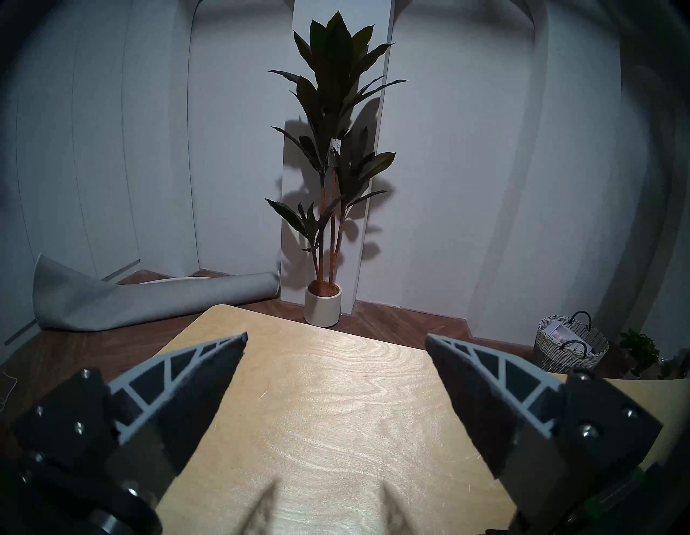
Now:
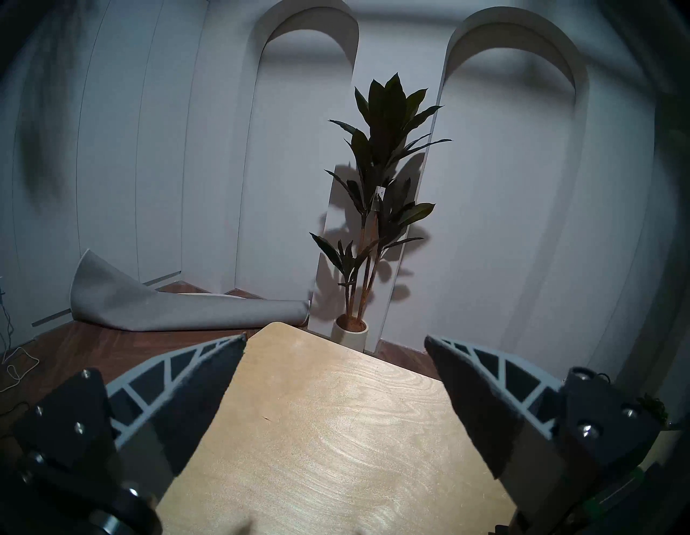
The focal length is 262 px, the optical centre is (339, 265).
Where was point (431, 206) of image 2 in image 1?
[392, 155]
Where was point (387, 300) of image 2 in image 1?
[358, 260]
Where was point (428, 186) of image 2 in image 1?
[388, 133]
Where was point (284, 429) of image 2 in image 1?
[222, 438]
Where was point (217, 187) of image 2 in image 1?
[161, 163]
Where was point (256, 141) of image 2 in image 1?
[196, 107]
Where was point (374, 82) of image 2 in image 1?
[314, 23]
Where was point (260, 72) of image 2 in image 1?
[193, 33]
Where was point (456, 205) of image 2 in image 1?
[418, 153]
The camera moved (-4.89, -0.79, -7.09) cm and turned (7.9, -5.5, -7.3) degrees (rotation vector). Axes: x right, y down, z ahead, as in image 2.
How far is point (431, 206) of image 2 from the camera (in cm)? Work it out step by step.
Same point in image 1: (392, 155)
Lens distortion: small
With the camera's turn undone = (392, 155) rotated by (-7.9, 5.5, 7.3) degrees = (427, 202)
Disparity in x = 427 - 431 = -4 px, too small to triangulate
Depth: about 133.9 cm
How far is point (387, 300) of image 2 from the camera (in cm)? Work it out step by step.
Same point in image 1: (358, 260)
Lens distortion: small
With the camera's turn undone = (358, 260) rotated by (-7.9, 5.5, 7.3) degrees = (382, 300)
Disparity in x = 382 - 387 = -5 px, too small to triangulate
Depth: about 163.3 cm
